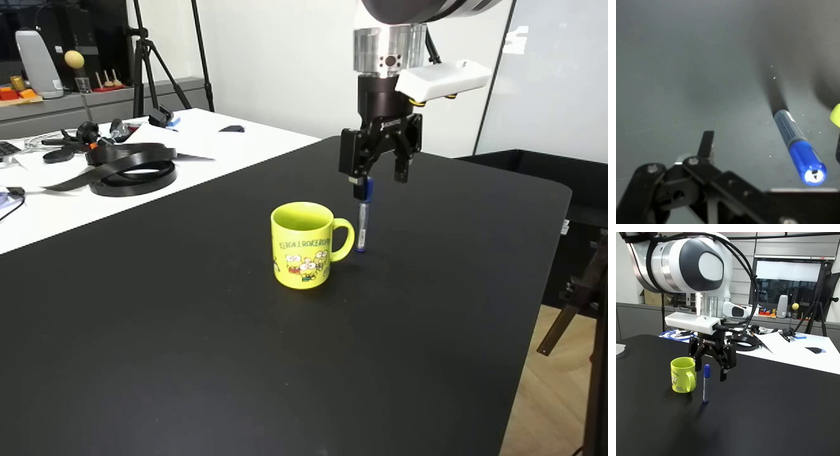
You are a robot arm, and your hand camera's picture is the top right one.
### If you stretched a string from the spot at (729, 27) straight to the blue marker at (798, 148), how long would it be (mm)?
That's roughly 146 mm.

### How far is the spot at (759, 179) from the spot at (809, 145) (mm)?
I get 135 mm.

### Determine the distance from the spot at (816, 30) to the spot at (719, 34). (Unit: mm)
Approximately 101 mm.

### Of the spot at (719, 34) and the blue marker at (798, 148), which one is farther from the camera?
The spot at (719, 34) is further away.

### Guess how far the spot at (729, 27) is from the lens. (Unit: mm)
239 mm or so.

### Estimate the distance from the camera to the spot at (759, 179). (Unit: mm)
288 mm or so.

